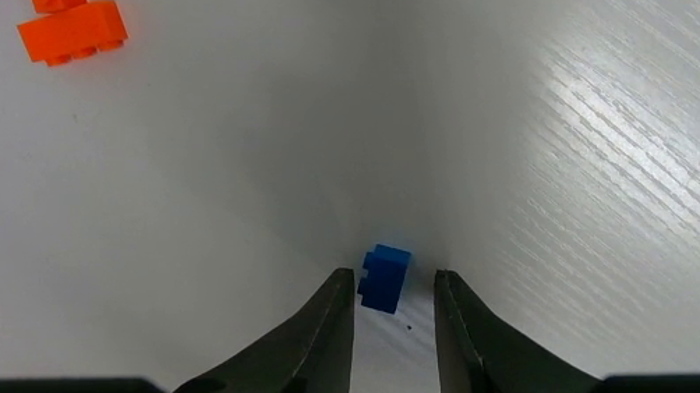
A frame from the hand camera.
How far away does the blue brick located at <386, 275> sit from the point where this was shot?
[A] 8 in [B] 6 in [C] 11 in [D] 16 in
B
